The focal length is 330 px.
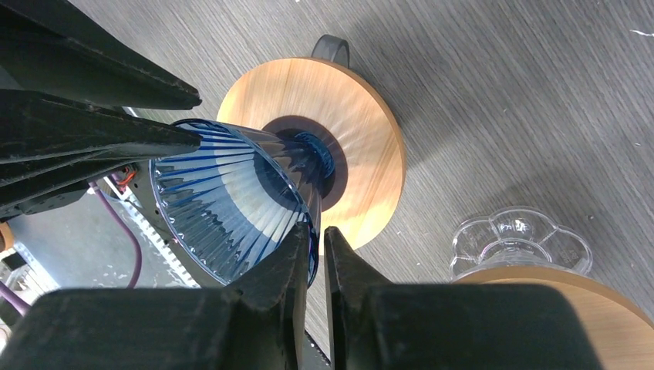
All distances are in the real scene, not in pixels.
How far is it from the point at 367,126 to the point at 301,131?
3.7 cm

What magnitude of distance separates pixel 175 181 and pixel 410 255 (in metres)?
0.21

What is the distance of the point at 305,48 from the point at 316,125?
0.11 m

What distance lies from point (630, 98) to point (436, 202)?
0.437 ft

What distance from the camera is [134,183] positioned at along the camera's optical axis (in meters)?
0.40

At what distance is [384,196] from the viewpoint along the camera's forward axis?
180 millimetres

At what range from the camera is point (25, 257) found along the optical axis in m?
0.63

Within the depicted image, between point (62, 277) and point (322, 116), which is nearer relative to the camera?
point (322, 116)

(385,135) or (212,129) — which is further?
(385,135)

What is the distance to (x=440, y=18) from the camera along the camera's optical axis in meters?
0.22

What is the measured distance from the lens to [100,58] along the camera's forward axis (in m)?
0.10

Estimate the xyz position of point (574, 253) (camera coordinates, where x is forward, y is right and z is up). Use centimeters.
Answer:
(23.7, 18.1, -4.6)

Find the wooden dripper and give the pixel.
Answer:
(362, 154)

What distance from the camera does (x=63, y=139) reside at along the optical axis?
8.9 cm

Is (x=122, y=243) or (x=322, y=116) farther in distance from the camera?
(x=122, y=243)

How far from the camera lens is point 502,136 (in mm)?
231

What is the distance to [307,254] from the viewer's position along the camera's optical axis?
0.12 meters

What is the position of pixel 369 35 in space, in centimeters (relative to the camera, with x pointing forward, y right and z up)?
(23.9, 3.4, 11.1)
